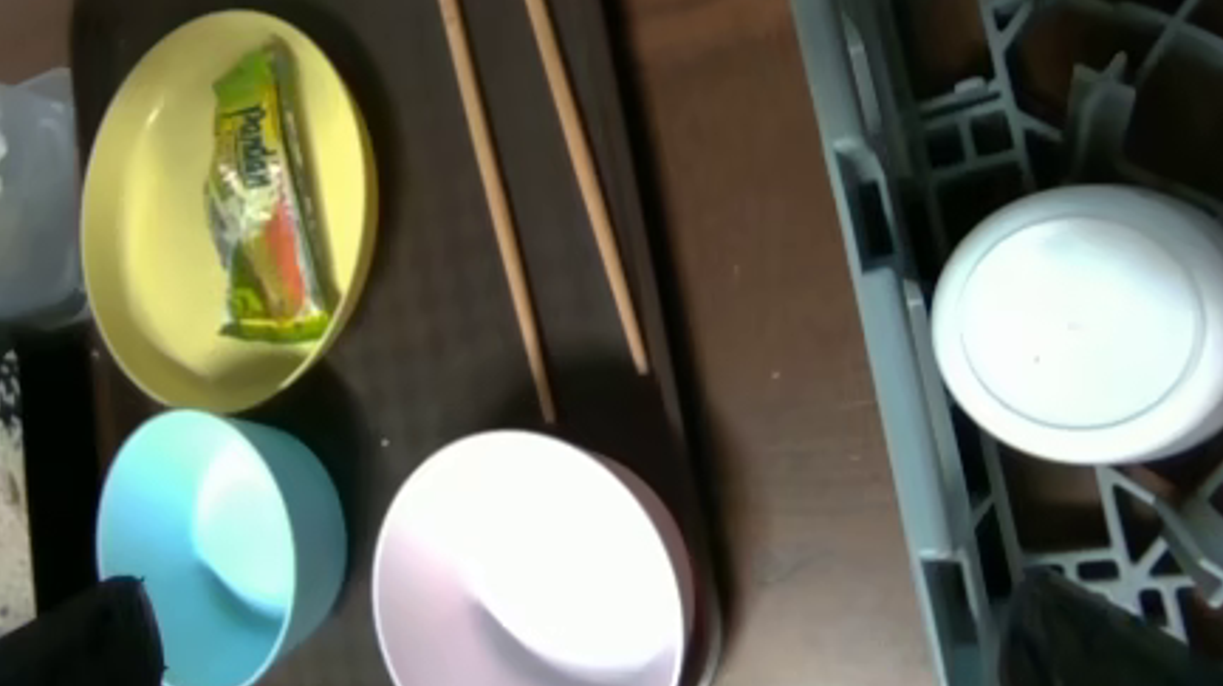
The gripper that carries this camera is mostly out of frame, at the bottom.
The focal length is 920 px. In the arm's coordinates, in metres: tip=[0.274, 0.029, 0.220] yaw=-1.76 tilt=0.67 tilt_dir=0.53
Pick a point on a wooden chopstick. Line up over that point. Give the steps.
Wooden chopstick: pixel (535, 15)
Where the gripper would land: (893, 464)
Gap right in the image: about -0.128 m
Gap up in the image: about 0.168 m
Image right, in the arm's axes = (cos(yaw), sin(yaw)) = (cos(-1.76), sin(-1.76)) = (-0.188, -0.982)
Image up, in the arm's axes = (-sin(yaw), cos(yaw)) = (0.982, -0.188)
Move = gap right * image right + gap up * image up = -0.128 * (-0.188, -0.982) + 0.168 * (0.982, -0.188) = (0.189, 0.094) m
Goal = tip + move = (0.274, 0.029) + (0.189, 0.094) = (0.463, 0.123) m
Length of the move = sqrt(0.189^2 + 0.094^2) = 0.211 m
Lined up already (within 0.02 m)? 0.211 >= 0.02, so no
